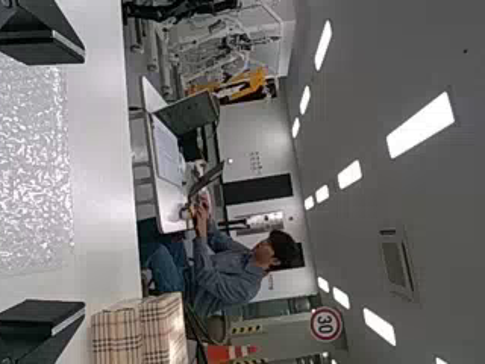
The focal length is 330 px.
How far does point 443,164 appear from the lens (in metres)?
2.80

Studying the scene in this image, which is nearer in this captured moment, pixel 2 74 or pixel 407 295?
pixel 2 74

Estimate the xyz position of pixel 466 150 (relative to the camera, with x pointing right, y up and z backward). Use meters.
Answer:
(1.717, 0.239, -2.509)

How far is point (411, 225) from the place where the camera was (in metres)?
3.48

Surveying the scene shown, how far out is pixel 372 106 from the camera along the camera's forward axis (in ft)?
13.36

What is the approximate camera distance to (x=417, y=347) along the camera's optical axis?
3.68 m

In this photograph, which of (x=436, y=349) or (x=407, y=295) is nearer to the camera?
(x=436, y=349)

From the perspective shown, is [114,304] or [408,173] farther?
[408,173]

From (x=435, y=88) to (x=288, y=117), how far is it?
537.6 cm

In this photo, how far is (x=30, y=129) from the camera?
1.105ft

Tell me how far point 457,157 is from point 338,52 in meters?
2.97

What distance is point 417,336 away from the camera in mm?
3647

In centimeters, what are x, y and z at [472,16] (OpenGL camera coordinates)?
(160.0, 115.9, -227.0)

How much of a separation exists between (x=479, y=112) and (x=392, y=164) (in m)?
1.47

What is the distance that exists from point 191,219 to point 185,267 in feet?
1.71

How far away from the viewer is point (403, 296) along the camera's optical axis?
3.84 metres

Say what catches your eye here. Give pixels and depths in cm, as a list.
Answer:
- flat bubble wrap sheet (18, 163): 31.3 cm

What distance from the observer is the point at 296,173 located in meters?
7.95
